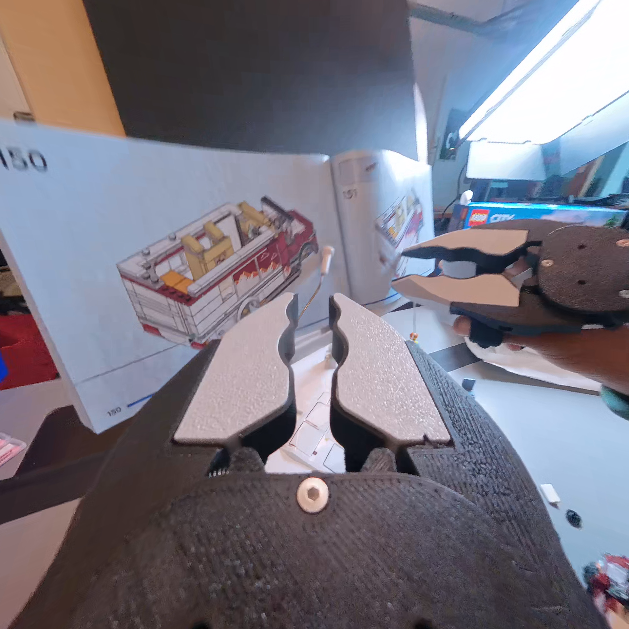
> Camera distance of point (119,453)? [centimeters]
about 6.0 centimeters
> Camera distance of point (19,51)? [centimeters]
about 11.8 centimeters
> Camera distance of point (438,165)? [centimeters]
about 416.0 centimeters
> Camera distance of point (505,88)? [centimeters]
about 41.7 centimeters
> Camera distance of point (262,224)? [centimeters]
about 17.7 centimeters
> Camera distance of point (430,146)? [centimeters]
about 420.7 centimeters
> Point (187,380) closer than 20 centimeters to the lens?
yes
